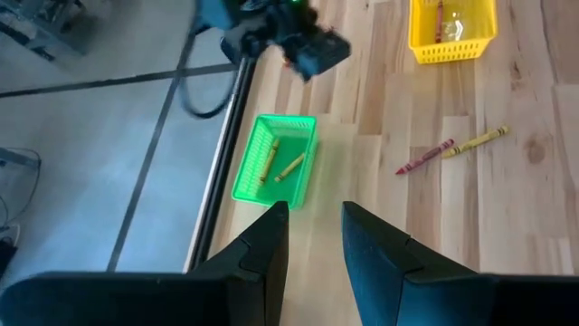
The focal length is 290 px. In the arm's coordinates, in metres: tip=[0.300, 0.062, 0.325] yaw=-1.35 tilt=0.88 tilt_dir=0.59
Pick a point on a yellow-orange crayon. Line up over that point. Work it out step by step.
Yellow-orange crayon: at (276, 141)
Spot straight below the gripper: (401, 282)
Gap right in the image ≈ -0.176 m
Gap up in the image ≈ 0.241 m
Image right, in the arm's axes = (cos(yaw), sin(yaw)) = (cos(-1.35), sin(-1.35)) = (0.219, -0.976)
Image up, in the arm's axes = (-sin(yaw), cos(yaw)) = (0.976, 0.219)
Move = gap right · image right + gap up · image up = -0.176 · (0.219, -0.976) + 0.241 · (0.976, 0.219) = (0.197, 0.225) m
Goal = tip + move = (0.300, 0.062) + (0.197, 0.225) = (0.497, 0.287) m
Distance to move = √(0.197² + 0.225²) = 0.299 m
Lined up before moving (within 0.02 m)? 0.299 ≥ 0.02, so no
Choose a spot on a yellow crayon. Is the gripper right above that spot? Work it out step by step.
Yellow crayon: at (495, 134)
Spot straight below the gripper: (401, 282)
Gap right in the image ≈ 0.153 m
Gap up in the image ≈ 0.184 m
Image right, in the arm's axes = (cos(yaw), sin(yaw)) = (cos(-1.35), sin(-1.35)) = (0.219, -0.976)
Image up, in the arm's axes = (-sin(yaw), cos(yaw)) = (0.976, 0.219)
Move = gap right · image right + gap up · image up = 0.153 · (0.219, -0.976) + 0.184 · (0.976, 0.219) = (0.213, -0.109) m
Goal = tip + move = (0.300, 0.062) + (0.213, -0.109) = (0.513, -0.047) m
Distance to move = √(0.213² + (-0.109)²) = 0.239 m
Lined up (within 0.02 m)? 0.239 ≥ 0.02, so no
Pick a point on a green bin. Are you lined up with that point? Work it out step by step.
Green bin: at (292, 128)
Spot straight below the gripper: (401, 282)
Gap right in the image ≈ -0.135 m
Gap up in the image ≈ 0.247 m
Image right, in the arm's axes = (cos(yaw), sin(yaw)) = (cos(-1.35), sin(-1.35)) = (0.219, -0.976)
Image up, in the arm's axes = (-sin(yaw), cos(yaw)) = (0.976, 0.219)
Move = gap right · image right + gap up · image up = -0.135 · (0.219, -0.976) + 0.247 · (0.976, 0.219) = (0.212, 0.186) m
Goal = tip + move = (0.300, 0.062) + (0.212, 0.186) = (0.512, 0.248) m
Distance to move = √(0.212² + 0.186²) = 0.282 m
Lined up (within 0.02 m)? 0.282 ≥ 0.02, so no
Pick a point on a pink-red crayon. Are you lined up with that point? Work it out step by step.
Pink-red crayon: at (414, 163)
Spot straight below the gripper: (401, 282)
Gap right in the image ≈ 0.044 m
Gap up in the image ≈ 0.161 m
Image right, in the arm's axes = (cos(yaw), sin(yaw)) = (cos(-1.35), sin(-1.35)) = (0.219, -0.976)
Image up, in the arm's axes = (-sin(yaw), cos(yaw)) = (0.976, 0.219)
Move = gap right · image right + gap up · image up = 0.044 · (0.219, -0.976) + 0.161 · (0.976, 0.219) = (0.167, -0.008) m
Goal = tip + move = (0.300, 0.062) + (0.167, -0.008) = (0.467, 0.054) m
Distance to move = √(0.167² + (-0.008)²) = 0.167 m
Lined up (within 0.02 m)? 0.167 ≥ 0.02, so no
